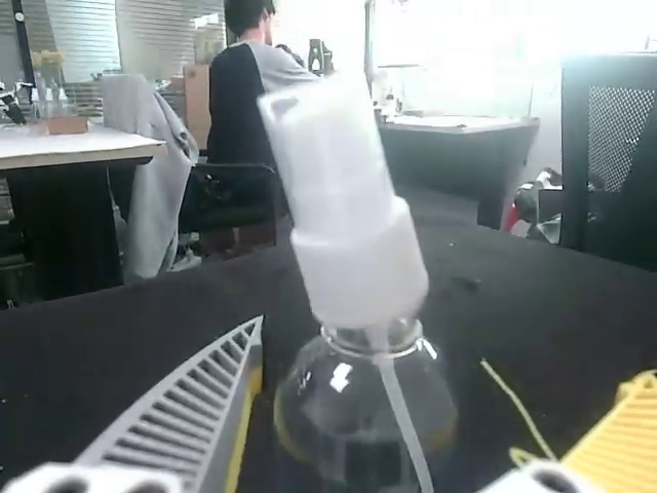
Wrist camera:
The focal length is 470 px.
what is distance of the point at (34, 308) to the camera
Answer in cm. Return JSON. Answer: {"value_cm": 33.6}
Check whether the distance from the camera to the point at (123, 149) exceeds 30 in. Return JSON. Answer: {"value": true}
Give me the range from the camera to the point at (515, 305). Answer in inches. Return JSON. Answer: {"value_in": 13.2}
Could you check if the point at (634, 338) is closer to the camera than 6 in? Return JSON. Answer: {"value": false}
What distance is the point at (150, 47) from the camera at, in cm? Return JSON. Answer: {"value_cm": 254.0}
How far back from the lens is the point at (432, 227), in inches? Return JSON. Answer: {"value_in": 20.0}
